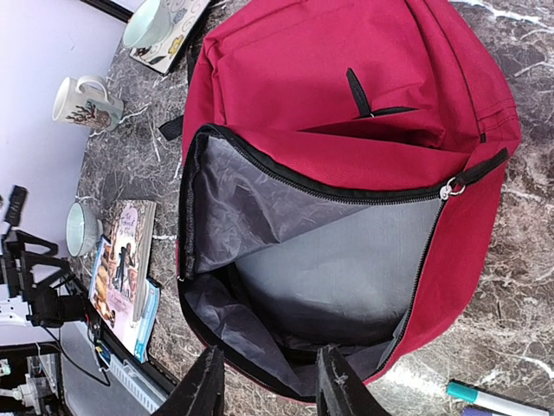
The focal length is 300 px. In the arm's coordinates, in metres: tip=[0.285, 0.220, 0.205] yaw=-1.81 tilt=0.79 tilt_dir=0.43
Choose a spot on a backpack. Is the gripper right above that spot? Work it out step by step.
Backpack: at (335, 186)
Spot straight below the gripper: (377, 291)
Error right in the picture ≈ -0.006 m
Error up in the picture ≈ 0.077 m
Picture right, in the arm's axes = (cos(yaw), sin(yaw)) = (cos(-1.81), sin(-1.81)) = (-0.237, -0.972)
Picture up, in the arm's axes = (-sin(yaw), cos(yaw)) = (0.972, -0.237)
Move = error right * picture right + error up * picture up = -0.006 * (-0.237, -0.972) + 0.077 * (0.972, -0.237) = (0.076, -0.012) m
Target = tip + move = (0.285, 0.220) + (0.076, -0.012) = (0.361, 0.208) m
Length of the move = sqrt(0.076^2 + (-0.012)^2) = 0.077 m
Lined up (within 0.02 m)? 0.077 >= 0.02, so no
